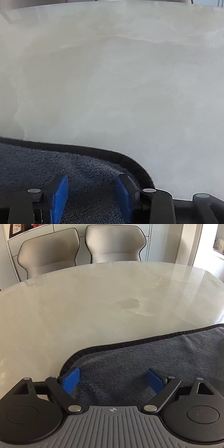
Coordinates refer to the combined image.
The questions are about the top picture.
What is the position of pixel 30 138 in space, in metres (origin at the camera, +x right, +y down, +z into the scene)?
(-0.072, 0.023, 0.204)

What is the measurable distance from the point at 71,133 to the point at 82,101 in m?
0.040

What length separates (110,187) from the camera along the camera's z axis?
0.530 feet

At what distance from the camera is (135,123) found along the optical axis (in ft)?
0.687

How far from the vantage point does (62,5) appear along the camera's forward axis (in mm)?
437

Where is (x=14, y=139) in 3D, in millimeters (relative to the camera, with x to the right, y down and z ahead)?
(-87, 24, 202)

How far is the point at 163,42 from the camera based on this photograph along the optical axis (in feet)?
1.003

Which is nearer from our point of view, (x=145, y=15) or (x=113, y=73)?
(x=113, y=73)

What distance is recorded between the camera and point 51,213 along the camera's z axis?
87 millimetres

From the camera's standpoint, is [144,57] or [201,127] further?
[144,57]

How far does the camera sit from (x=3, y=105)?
238mm

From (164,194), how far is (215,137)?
0.121 meters

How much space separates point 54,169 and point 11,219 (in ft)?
0.349

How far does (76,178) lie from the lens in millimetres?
167

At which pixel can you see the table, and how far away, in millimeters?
(156, 73), 259 millimeters

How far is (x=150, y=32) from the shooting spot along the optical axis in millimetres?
328

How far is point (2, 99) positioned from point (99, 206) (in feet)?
0.544

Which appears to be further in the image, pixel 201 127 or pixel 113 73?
pixel 113 73
